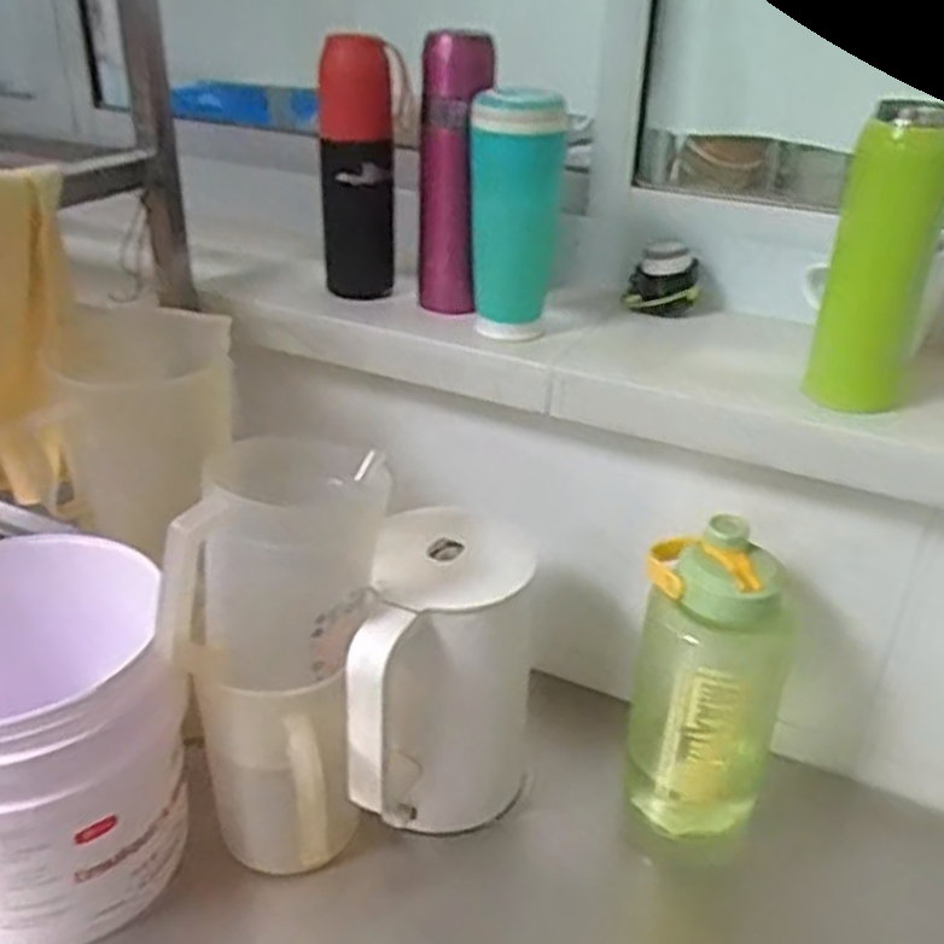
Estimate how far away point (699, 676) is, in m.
0.696
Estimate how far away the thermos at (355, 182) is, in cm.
87.0
